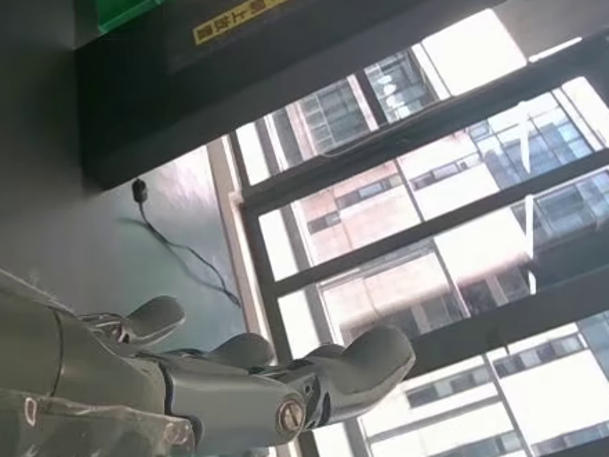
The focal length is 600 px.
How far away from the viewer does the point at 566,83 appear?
2675 mm

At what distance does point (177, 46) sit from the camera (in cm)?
47.6

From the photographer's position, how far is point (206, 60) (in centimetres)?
45.9

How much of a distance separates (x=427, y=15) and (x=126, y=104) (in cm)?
24.1

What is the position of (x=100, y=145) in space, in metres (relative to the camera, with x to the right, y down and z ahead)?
(-0.163, -0.066, 0.459)

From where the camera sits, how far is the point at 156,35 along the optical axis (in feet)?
1.609

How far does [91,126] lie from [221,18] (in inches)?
5.44

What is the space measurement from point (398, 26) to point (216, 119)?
0.150 metres

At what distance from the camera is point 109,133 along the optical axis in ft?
1.512

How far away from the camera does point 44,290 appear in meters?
0.356

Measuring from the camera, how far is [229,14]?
471mm

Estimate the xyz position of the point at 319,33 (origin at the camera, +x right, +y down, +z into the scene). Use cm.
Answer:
(1.1, -14.4, 43.5)

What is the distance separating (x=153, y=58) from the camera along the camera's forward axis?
18.87 inches

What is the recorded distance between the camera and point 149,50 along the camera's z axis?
1.593ft

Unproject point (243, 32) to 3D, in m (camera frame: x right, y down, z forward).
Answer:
(-0.048, -0.154, 0.458)
